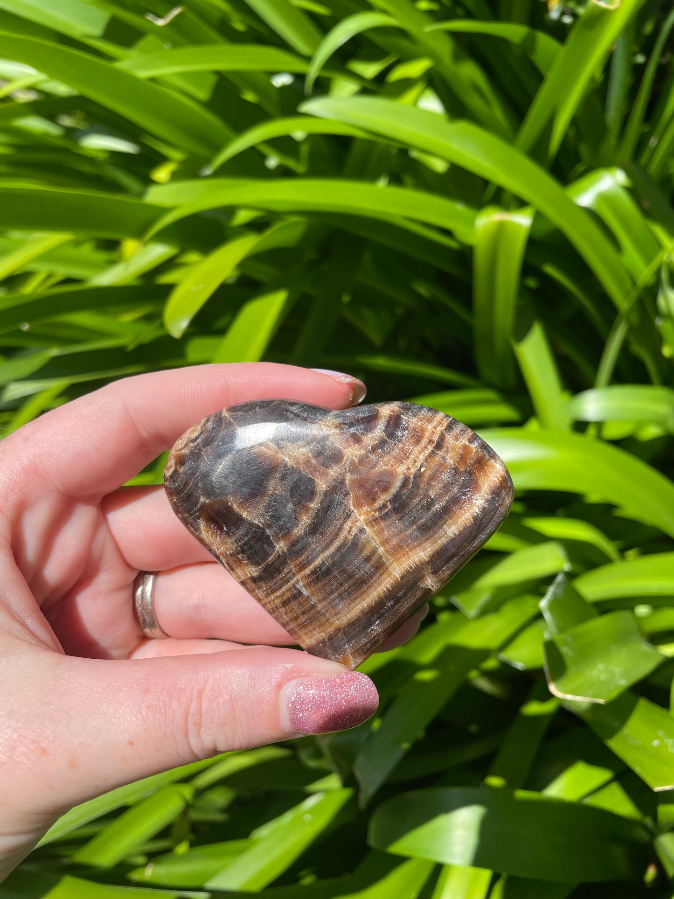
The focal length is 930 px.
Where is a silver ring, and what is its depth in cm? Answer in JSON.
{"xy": [147, 605], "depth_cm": 20.8}
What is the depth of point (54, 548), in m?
0.191
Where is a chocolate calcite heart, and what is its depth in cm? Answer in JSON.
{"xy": [337, 511], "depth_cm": 17.0}
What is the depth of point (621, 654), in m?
0.193
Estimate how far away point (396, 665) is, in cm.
21.5
